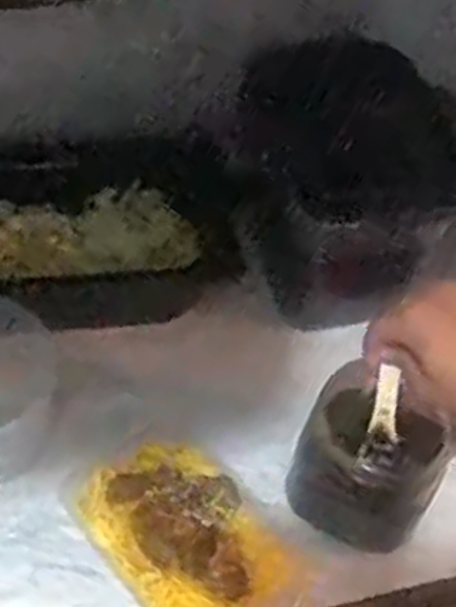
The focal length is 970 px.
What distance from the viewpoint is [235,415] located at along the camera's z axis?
0.81 meters

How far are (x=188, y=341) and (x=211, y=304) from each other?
37mm

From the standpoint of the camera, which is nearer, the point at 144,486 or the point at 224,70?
the point at 144,486

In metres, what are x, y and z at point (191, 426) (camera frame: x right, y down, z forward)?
(-0.030, 0.101, 0.795)

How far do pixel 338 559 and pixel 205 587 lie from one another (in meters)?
0.11

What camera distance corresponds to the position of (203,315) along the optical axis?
2.673 feet

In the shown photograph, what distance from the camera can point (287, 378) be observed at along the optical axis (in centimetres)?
82.2

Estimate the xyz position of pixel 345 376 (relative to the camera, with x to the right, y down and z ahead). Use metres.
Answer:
(0.085, 0.053, 0.702)

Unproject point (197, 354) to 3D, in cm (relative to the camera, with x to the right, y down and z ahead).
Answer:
(-2.6, 4.2, 81.1)

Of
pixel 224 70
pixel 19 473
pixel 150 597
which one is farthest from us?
pixel 224 70

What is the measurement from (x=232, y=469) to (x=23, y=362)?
0.620 ft

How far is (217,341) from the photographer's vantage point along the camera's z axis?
2.680ft

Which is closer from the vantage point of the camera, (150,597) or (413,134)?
(150,597)

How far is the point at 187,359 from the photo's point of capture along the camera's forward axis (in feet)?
2.65

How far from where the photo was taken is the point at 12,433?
0.76 m

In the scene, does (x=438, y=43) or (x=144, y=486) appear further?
(x=438, y=43)

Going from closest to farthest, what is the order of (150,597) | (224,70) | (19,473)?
(150,597) → (19,473) → (224,70)

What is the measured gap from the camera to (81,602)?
2.242ft

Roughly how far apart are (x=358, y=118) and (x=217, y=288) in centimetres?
19.7

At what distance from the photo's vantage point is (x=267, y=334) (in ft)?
2.72

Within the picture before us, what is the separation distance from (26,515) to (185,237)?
0.28m

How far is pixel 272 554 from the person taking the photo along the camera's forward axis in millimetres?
706

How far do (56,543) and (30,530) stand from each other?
0.02m
